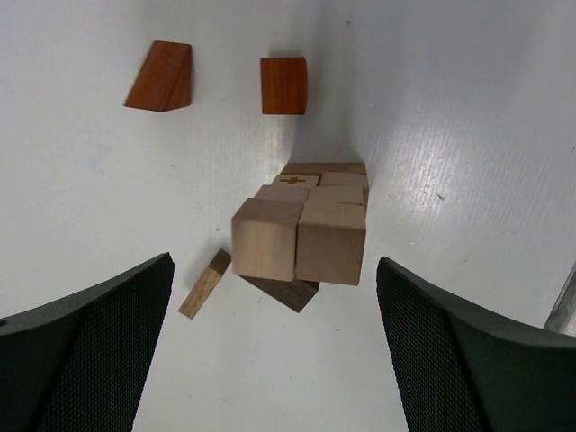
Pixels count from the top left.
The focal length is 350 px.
Relative to the gripper's fingertips, which is closer, the dark brown block near 286,292 or the reddish-brown wedge near 160,76? -> The dark brown block.
Which way must the reddish-brown wedge near 160,76 move to reach the tower near 300,236, left or right? -> Right.
Which way across the photo must the reddish-brown block near 283,85 be dragged so that it reaches the reddish-brown wedge near 160,76? Answer right or left. -> Left.
Tell me whether the dark brown block near 286,292 needs to go down or up in the image to reach the reddish-brown block near 283,85. -> Up.
In this wrist-camera image, is the tower near 300,236 closer to the camera than the dark brown block near 286,292 or farther from it? -> Closer.
